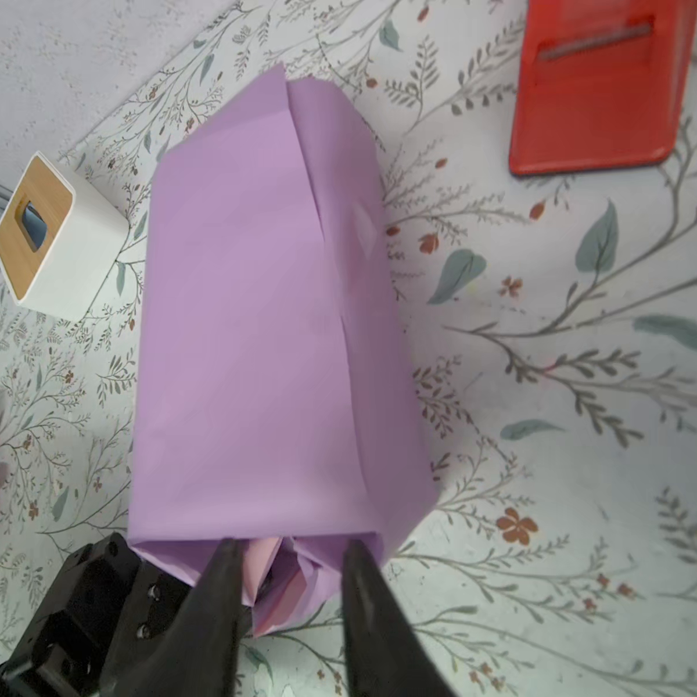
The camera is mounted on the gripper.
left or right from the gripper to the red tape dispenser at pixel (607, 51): Right.
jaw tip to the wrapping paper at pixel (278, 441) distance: 6 cm.
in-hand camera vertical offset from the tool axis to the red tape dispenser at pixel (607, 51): Up: 11 cm.
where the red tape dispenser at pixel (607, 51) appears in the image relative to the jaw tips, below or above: Above.
